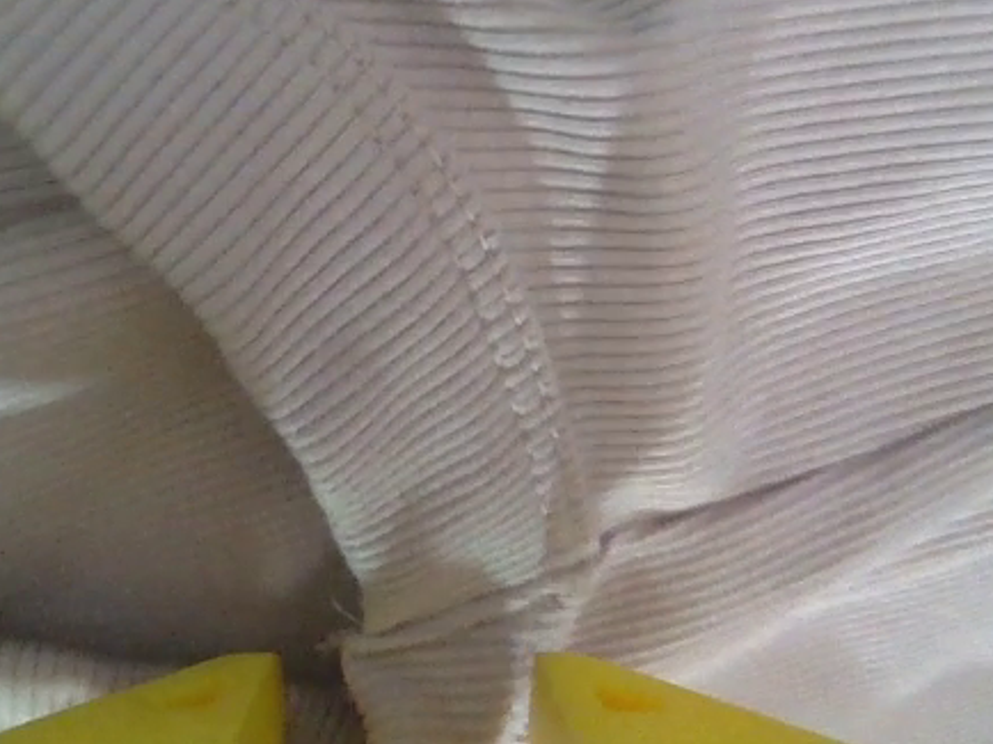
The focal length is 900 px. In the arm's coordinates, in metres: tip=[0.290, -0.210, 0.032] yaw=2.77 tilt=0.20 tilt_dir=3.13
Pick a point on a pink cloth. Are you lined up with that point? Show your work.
Pink cloth: at (440, 697)
Where the gripper would land: (405, 703)
Error right in the picture ≈ 0.003 m
Error up in the picture ≈ 0.001 m
Picture right, in the arm's axes = (cos(yaw), sin(yaw)) = (cos(2.77), sin(2.77)) = (-0.932, 0.363)
Picture up, in the arm's axes = (-sin(yaw), cos(yaw)) = (-0.363, -0.932)
Move = error right · picture right + error up · picture up = 0.003 · (-0.932, 0.363) + 0.001 · (-0.363, -0.932) = (-0.003, 0.000) m
Target = tip + move = (0.290, -0.210) + (-0.003, 0.000) = (0.287, -0.210) m
Distance to move = √((-0.003)² + 0.000²) = 0.003 m
Lined up (within 0.02 m)? 0.003 < 0.02, so yes
